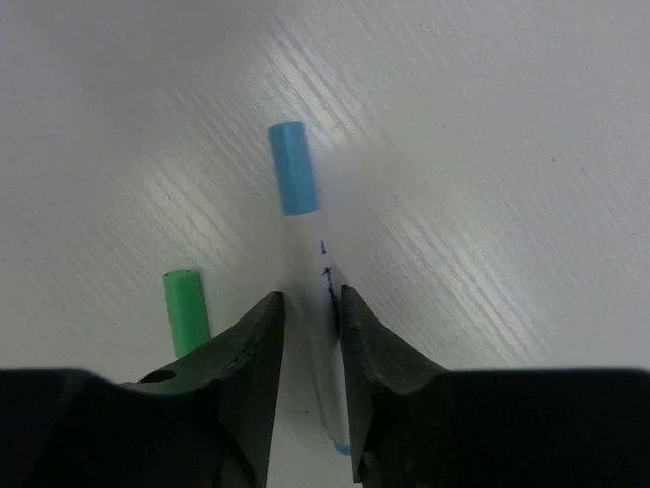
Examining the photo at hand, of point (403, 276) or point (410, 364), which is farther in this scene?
point (403, 276)

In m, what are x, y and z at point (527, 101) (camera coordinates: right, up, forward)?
(0.071, 0.050, 0.141)

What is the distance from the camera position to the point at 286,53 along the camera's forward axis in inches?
5.39

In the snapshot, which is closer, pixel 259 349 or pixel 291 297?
pixel 259 349

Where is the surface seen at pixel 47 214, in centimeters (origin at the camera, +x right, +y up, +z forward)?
(-9.9, 1.0, 14.4)

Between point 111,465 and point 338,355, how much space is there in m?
0.121

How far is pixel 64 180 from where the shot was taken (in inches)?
5.61

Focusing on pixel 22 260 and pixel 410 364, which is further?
pixel 22 260

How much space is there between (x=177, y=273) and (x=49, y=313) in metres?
0.052

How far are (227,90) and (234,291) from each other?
0.070 metres

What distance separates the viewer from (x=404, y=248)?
0.149 metres

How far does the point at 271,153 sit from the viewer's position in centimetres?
14.2

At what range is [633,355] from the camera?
15.8 cm

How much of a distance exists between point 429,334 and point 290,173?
0.260 feet

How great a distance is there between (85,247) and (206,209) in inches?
1.83

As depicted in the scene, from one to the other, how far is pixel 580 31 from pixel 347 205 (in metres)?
0.099

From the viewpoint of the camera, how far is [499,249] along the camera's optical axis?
0.491 ft

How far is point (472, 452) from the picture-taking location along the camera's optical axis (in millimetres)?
31

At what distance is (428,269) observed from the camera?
150 mm

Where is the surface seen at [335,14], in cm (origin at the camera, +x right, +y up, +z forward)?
(0.3, 7.6, 13.5)

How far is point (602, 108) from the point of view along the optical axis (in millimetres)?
142
